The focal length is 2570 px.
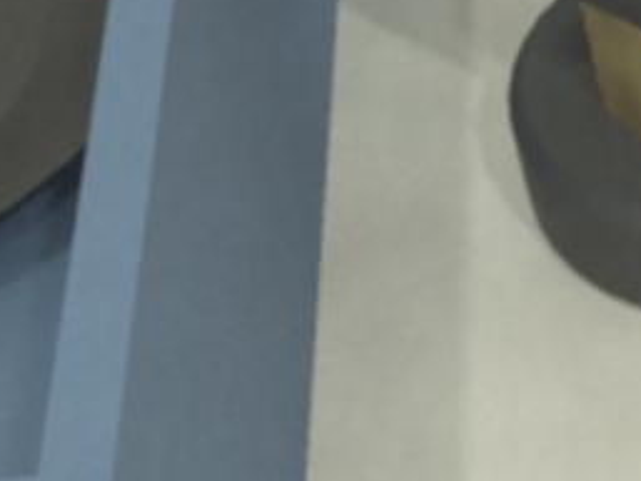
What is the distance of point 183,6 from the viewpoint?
0.529 m

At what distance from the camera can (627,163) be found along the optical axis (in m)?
0.580

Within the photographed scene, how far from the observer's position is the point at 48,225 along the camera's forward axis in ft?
2.158

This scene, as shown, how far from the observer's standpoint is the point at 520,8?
67.6cm

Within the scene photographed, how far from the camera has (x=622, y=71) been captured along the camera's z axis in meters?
0.572

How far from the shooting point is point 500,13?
676 millimetres

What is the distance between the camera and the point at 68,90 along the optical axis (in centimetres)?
67.3
